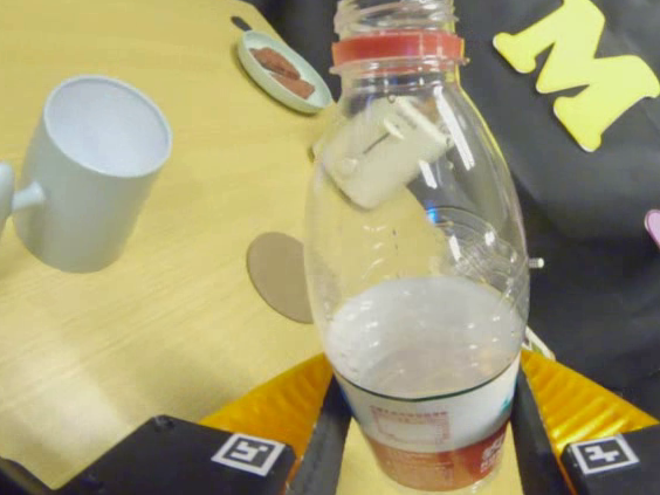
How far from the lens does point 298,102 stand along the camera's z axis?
627 mm

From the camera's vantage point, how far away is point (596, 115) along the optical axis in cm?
60.9

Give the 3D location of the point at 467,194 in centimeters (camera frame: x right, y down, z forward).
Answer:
(3.1, -1.4, 8.2)

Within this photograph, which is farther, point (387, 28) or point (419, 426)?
point (419, 426)

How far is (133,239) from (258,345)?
0.135 metres

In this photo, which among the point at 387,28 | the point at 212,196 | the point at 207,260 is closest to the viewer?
the point at 387,28

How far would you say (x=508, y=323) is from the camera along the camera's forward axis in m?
0.092

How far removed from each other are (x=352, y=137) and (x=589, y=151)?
0.780 m

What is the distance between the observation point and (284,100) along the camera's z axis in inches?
24.40

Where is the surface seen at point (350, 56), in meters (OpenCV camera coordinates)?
(0.003, -0.052, 0.081)

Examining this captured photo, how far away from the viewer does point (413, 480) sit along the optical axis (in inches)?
4.77

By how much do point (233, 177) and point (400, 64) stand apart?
14.45 inches

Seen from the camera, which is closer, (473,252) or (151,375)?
(473,252)

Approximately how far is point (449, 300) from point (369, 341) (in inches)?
0.98

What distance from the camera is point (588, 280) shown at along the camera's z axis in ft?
2.321

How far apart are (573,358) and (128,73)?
1.090 metres

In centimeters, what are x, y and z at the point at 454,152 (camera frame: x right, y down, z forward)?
(2.8, -2.5, 8.1)

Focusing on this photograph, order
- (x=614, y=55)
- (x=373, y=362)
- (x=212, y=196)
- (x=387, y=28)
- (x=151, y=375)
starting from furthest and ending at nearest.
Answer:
(x=614, y=55)
(x=212, y=196)
(x=151, y=375)
(x=373, y=362)
(x=387, y=28)

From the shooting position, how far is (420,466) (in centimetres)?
11.3

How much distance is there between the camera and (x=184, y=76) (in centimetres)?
47.6

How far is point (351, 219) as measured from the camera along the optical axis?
0.295ft

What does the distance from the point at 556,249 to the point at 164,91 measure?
2.600 ft
